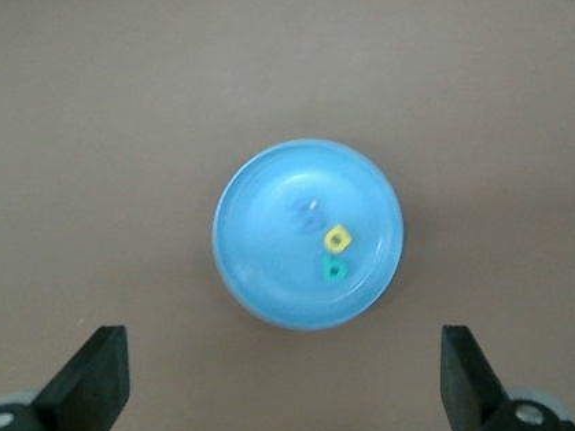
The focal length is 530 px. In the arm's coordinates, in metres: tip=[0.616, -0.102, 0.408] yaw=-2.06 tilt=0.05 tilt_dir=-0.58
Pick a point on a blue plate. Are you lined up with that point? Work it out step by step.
Blue plate: at (302, 188)
Spot straight below the gripper: (309, 181)
Offset right in the image: about -0.007 m
Offset up in the image: about -0.007 m
Image right, in the arm's axes = (cos(yaw), sin(yaw)) = (cos(-2.06), sin(-2.06)) = (-0.470, -0.883)
Image up, in the arm's axes = (-sin(yaw), cos(yaw)) = (0.883, -0.470)
Move = offset right * image right + offset up * image up = -0.007 * (-0.470, -0.883) + (-0.007) * (0.883, -0.470) = (-0.003, 0.009) m
Target = tip + move = (0.616, -0.102) + (-0.003, 0.009) = (0.613, -0.093) m
Length of the move = sqrt((-0.003)^2 + 0.009^2) = 0.009 m
Lined up (within 0.02 m)? 0.009 < 0.02, so yes
